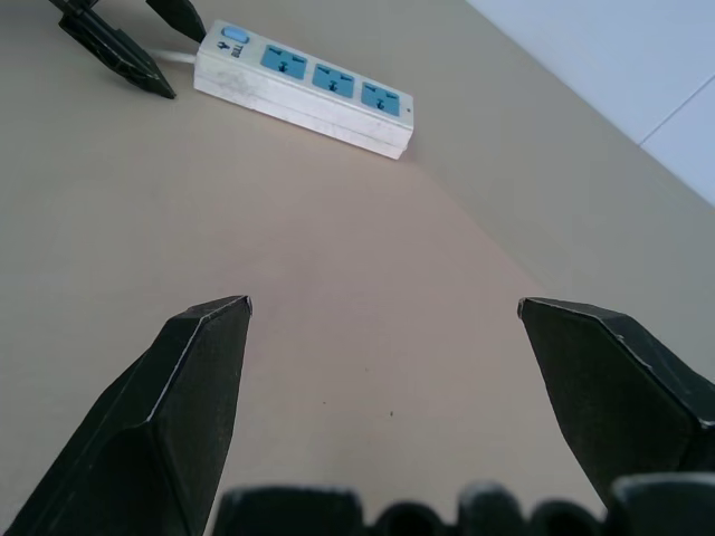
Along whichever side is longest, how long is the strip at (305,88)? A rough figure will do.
17 centimetres

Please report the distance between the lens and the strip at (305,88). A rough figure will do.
33 centimetres

